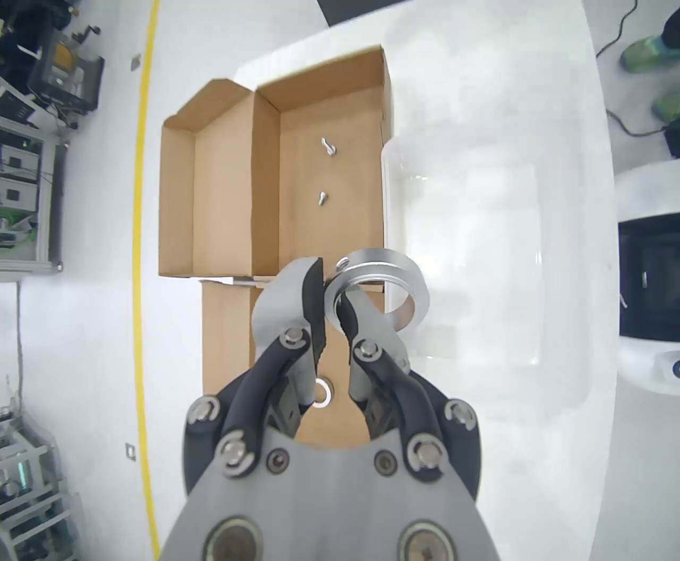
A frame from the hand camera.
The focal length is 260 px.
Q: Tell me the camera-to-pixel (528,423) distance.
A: 0.318 m.
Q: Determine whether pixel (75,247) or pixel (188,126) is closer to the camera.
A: Pixel (188,126).
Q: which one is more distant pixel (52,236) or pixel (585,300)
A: Pixel (52,236).
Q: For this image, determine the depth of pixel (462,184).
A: 0.349 m.
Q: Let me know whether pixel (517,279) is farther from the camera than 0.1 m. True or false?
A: True.
